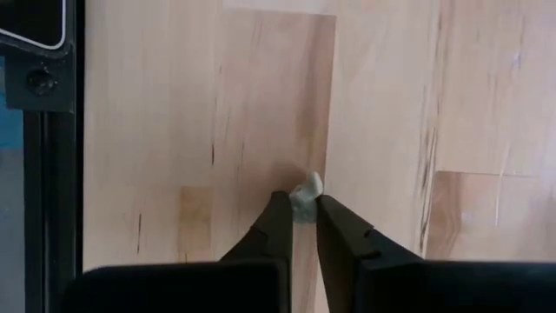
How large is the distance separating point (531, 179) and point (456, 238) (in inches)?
1.45

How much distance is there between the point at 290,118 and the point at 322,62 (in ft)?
0.08

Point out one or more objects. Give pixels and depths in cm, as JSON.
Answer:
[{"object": "lumpy pale trinket", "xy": [306, 193], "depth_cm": 10.2}]

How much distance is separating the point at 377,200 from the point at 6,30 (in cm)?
12.8

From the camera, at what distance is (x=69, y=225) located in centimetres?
10.4

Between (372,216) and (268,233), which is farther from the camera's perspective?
(372,216)

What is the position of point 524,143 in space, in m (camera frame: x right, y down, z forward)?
(0.093, -0.005, 0.107)

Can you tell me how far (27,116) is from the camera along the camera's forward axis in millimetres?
98

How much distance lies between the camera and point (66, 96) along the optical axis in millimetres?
96

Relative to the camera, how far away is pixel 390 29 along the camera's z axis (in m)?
0.10

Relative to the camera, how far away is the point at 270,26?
10.1 centimetres

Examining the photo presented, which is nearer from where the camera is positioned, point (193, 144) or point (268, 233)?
point (268, 233)

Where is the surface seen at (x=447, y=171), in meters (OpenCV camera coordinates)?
(0.063, 0.006, 0.107)

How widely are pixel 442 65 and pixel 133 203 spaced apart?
0.414 ft

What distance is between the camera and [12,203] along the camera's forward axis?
101 mm

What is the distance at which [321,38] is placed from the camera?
102 mm

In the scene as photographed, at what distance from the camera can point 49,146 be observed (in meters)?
0.10
